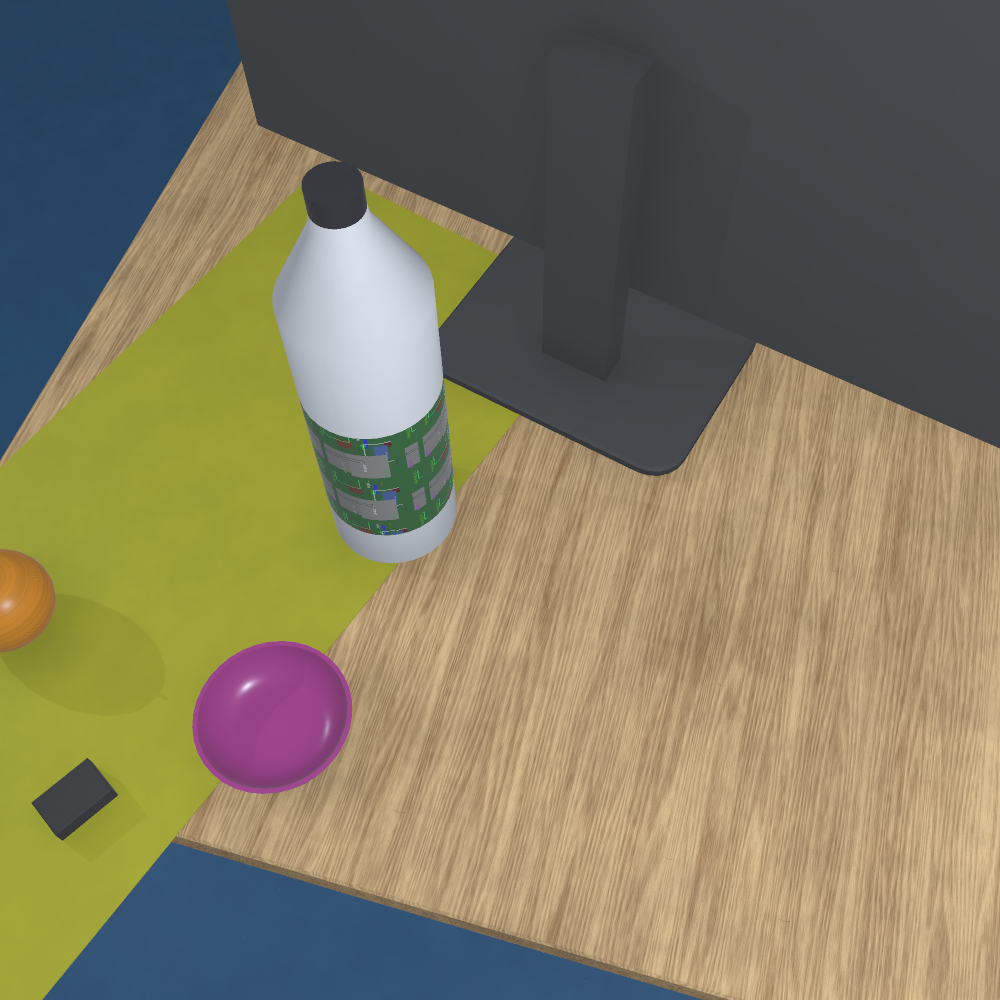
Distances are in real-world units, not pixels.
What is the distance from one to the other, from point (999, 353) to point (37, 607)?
617 millimetres

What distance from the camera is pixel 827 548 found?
791 mm

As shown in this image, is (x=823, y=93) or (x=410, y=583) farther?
(x=410, y=583)

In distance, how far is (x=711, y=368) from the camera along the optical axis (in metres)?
0.860

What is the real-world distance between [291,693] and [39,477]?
0.266 meters

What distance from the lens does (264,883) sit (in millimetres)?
1571

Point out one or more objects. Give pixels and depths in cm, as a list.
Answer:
- bottle (368, 371): 60.4 cm
- block (74, 799): 69.4 cm

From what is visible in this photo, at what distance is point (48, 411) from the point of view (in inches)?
34.03

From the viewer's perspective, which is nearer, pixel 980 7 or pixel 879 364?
pixel 980 7

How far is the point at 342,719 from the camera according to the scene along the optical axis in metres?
0.717

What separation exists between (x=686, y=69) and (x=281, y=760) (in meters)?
0.479

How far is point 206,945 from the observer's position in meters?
1.531

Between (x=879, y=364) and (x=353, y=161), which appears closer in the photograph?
(x=879, y=364)

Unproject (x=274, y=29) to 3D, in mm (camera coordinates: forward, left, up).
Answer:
(793, 158, 330)

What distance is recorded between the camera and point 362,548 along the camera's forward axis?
782mm

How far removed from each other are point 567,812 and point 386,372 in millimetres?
296

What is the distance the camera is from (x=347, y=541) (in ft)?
2.595

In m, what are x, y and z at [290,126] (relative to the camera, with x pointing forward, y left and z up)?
(0.870, 0.161, 0.288)
